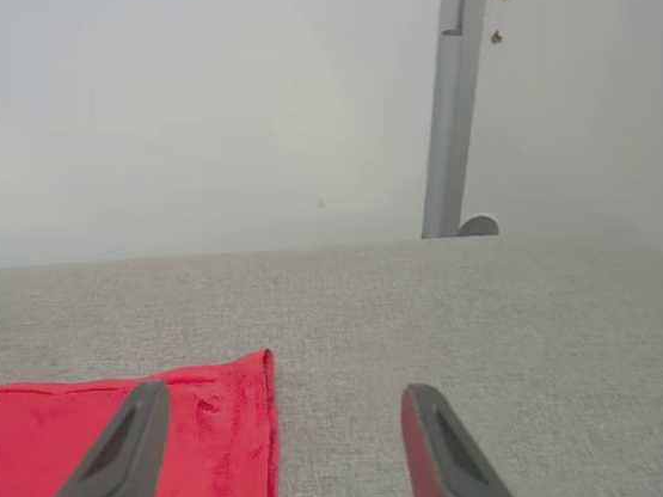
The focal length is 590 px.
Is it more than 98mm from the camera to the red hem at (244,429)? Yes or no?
Yes
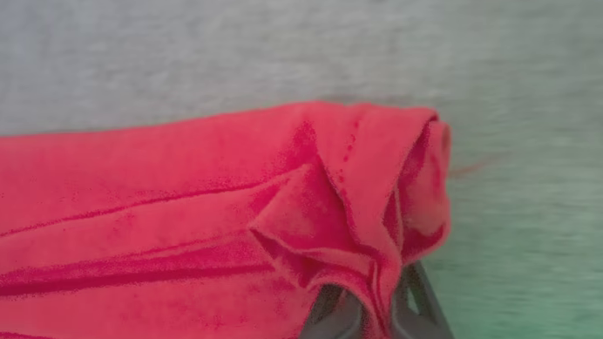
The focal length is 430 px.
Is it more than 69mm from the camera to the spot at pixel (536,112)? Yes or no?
Yes
